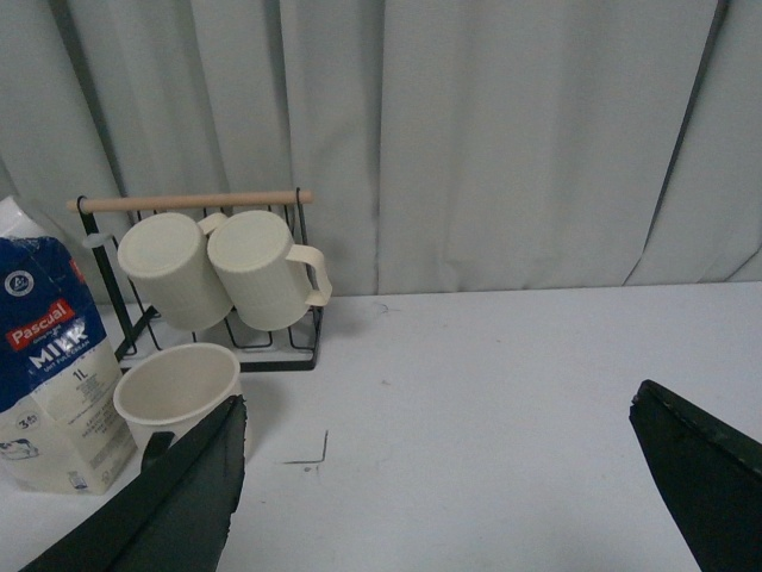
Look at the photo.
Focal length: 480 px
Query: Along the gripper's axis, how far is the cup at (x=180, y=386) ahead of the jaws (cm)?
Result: 24.7 centimetres.
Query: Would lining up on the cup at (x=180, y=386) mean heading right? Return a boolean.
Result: False
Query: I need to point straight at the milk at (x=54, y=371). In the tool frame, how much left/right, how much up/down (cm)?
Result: 24.0 centimetres to the left, 14.5 centimetres down.
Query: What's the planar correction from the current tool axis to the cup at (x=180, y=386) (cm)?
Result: 18.9 centimetres to the left, 21.5 centimetres down.
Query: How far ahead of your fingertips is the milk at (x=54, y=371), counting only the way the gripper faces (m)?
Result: 0.182 metres.
